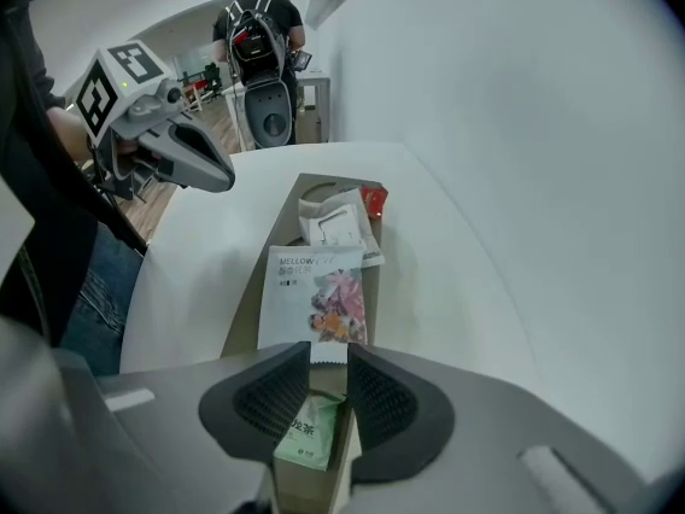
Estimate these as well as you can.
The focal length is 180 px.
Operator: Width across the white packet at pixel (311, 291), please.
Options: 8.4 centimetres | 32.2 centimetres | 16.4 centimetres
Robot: 8.4 centimetres
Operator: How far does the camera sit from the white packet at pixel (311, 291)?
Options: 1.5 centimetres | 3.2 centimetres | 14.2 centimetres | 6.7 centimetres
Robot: 14.2 centimetres
